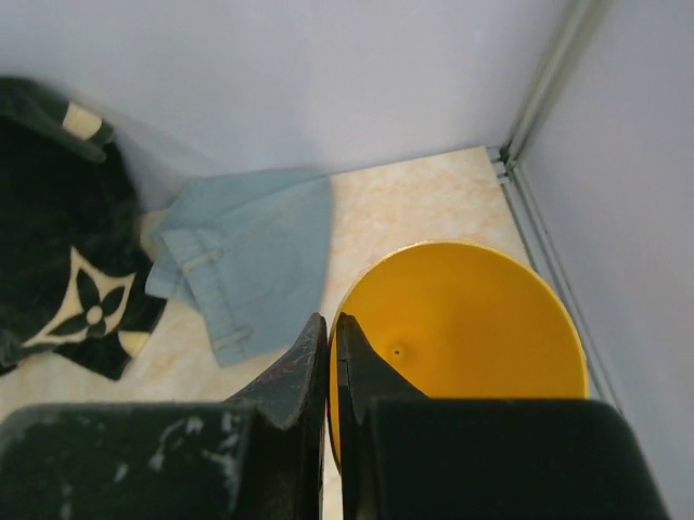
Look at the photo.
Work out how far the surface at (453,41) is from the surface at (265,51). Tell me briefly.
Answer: Somewhere around 223 mm.
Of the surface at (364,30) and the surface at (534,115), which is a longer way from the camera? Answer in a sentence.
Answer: The surface at (534,115) is further.
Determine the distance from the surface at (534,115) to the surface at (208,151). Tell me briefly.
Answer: Estimated: 472 mm.
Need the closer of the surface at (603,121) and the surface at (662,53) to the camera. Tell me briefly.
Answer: Looks like the surface at (662,53).
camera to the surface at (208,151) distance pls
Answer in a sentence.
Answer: The surface at (208,151) sits about 602 mm away.
